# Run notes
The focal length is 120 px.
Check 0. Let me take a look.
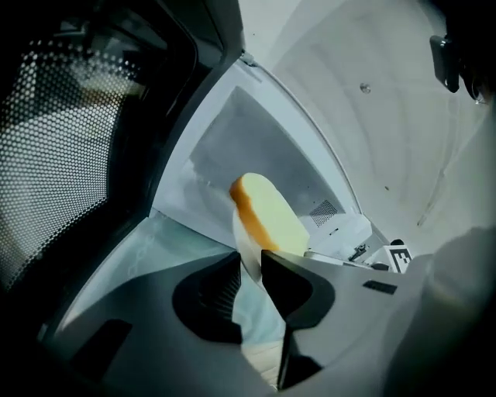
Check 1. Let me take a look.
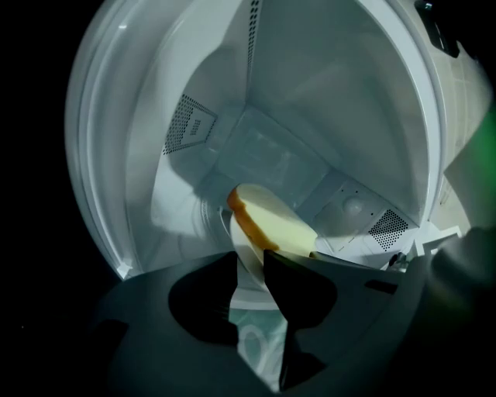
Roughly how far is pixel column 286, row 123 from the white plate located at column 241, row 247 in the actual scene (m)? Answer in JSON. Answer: {"estimate_m": 0.239}
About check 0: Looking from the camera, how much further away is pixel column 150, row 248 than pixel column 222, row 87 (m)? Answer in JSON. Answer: {"estimate_m": 0.046}
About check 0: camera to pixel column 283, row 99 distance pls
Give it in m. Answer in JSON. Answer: {"estimate_m": 0.095}
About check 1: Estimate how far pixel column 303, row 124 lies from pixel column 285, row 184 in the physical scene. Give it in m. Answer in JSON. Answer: {"estimate_m": 0.159}
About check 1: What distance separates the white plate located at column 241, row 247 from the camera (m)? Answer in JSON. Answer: {"estimate_m": 0.104}
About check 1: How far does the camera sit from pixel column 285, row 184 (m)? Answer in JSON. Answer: {"estimate_m": 0.309}
